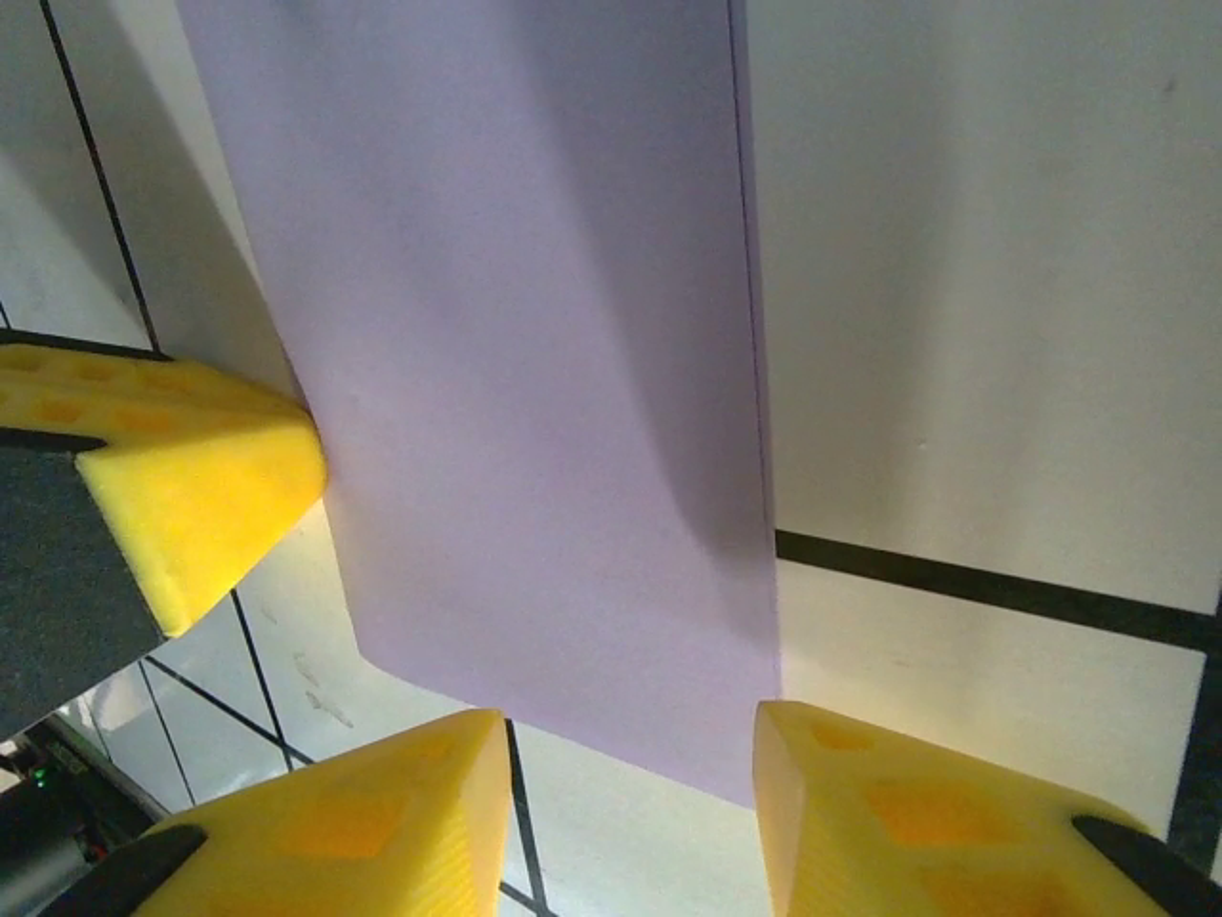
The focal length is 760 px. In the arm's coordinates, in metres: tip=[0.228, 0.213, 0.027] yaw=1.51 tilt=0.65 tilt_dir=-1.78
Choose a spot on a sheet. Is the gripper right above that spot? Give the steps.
Sheet: at (518, 344)
Going straight down, the gripper lands at: (702, 671)
Error right in the image ≈ -0.029 m
Error up in the image ≈ 0.044 m
Image right, in the arm's axes = (cos(yaw), sin(yaw)) = (cos(1.51), sin(1.51)) = (0.061, 0.998)
Image up, in the arm's axes = (-sin(yaw), cos(yaw)) = (-0.998, 0.061)
Move = error right * image right + error up * image up = -0.029 * (0.061, 0.998) + 0.044 * (-0.998, 0.061) = (-0.046, -0.026) m
Target = tip + move = (0.228, 0.213) + (-0.046, -0.026) = (0.182, 0.187) m
Length of the move = sqrt((-0.046)^2 + (-0.026)^2) = 0.053 m
Lined up (within 0.02 m)? 0.053 >= 0.02, so no
